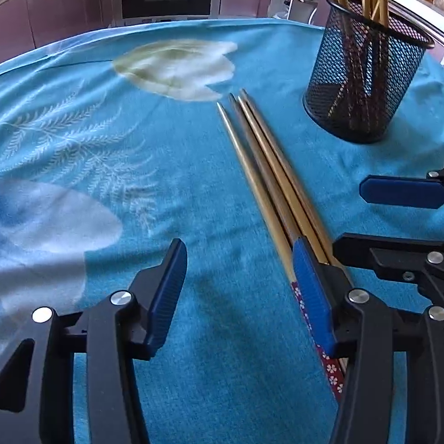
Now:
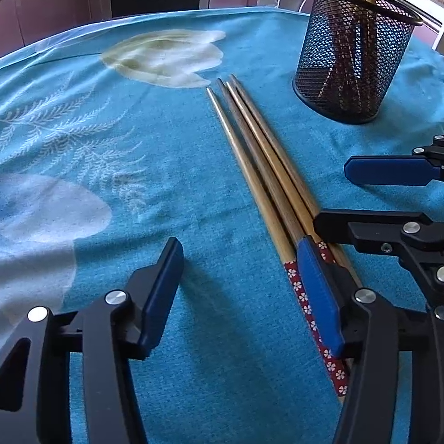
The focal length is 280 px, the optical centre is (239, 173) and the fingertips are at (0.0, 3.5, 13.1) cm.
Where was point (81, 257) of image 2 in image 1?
[91, 269]
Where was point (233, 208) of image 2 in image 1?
[242, 226]
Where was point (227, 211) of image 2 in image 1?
[236, 229]
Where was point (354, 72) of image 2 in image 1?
[364, 92]
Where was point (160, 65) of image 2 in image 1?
[171, 76]
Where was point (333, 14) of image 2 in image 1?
[347, 34]
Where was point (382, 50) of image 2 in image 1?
[393, 72]
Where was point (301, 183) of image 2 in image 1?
[308, 203]
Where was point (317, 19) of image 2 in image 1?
[329, 35]
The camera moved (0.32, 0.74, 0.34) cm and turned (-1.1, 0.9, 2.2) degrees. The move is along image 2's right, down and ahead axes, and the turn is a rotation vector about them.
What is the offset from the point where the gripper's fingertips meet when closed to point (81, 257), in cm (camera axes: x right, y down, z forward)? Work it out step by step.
Same point in image 1: (91, 269)
Lens distortion: too large to triangulate
Depth: about 11.6 cm
Right of the camera: about -7.7 cm
Down from the camera: about 4.1 cm
Offset = (right, down, depth) - fingertips = (-7.7, 4.1, 11.6) - (0.0, 3.5, 13.1) = (-7.7, 0.6, -1.5) cm
Would the fingertips close on that exact spot? no
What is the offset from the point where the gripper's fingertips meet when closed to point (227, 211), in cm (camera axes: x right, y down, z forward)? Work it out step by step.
Same point in image 1: (236, 229)
Lens distortion: small
Corrected for the turn = (236, 229) rotated by (1.1, -0.9, -2.2) degrees = (234, 224)
Parallax in y = 224 - 211 = 13 px
Pixels from centre = 224 - 173 = 51 px
Depth = (focal length * move down - pixels from centre * move ahead) / parallax = (280 * 0.74 - 51 * 0.34) / 13 = (207.2 - 17.34) / 13 = 189.86 / 13 = 14.6 cm
Right of the camera = (x - centre x) * depth / focal length = (227 - 239) * 14.6 / 280 = -0.6 cm
Down from the camera = (y - centre y) * depth / focal length = (211 - 173) * 14.6 / 280 = 2.0 cm
Offset = (right, down, depth) - fingertips = (-0.6, 2.0, 14.6) - (0.0, 3.5, 13.1) = (-0.6, -1.5, 1.5) cm
Would the fingertips close on that exact spot? no
